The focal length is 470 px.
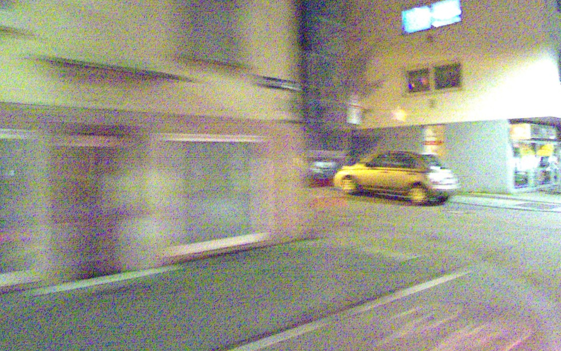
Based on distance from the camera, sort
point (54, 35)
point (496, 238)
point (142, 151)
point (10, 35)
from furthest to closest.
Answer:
point (496, 238) > point (142, 151) > point (54, 35) > point (10, 35)

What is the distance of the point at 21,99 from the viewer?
4915 millimetres

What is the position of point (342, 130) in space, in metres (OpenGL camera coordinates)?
(3.23, 2.31, -25.65)

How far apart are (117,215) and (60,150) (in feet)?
4.46

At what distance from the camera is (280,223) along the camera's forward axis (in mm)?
7906

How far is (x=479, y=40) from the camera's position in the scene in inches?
817

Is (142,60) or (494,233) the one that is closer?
(142,60)

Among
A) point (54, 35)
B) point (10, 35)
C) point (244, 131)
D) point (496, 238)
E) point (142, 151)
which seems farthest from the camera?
point (496, 238)

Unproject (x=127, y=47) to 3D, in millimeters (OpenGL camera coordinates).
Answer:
(-2002, 1601, -5878)

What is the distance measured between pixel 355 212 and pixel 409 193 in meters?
3.62

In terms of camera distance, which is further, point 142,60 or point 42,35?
point 142,60

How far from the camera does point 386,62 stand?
2377cm

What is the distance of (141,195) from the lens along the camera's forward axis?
19.8 ft

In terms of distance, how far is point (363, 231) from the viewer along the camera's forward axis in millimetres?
9123

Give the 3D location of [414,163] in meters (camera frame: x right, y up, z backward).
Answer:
(4.19, 0.40, -15.51)

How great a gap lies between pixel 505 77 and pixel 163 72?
18.3m

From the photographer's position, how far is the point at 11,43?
485cm

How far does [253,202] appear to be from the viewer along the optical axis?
754 cm

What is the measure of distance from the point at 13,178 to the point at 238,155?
3.38 metres

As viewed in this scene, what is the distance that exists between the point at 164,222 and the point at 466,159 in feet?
58.8

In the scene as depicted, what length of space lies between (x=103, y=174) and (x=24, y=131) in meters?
1.38

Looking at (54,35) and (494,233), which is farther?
(494,233)

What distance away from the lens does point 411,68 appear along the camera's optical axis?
23370 millimetres
